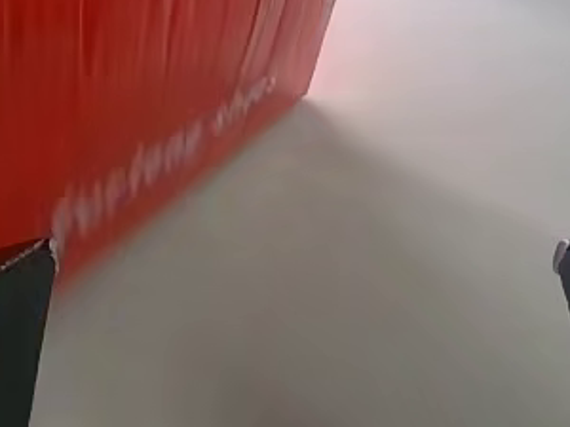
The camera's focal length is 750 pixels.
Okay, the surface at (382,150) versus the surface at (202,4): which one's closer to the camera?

the surface at (202,4)

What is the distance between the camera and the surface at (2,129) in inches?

Roughly 4.1 inches.

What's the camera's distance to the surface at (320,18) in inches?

Roughly 8.4 inches from the viewpoint.

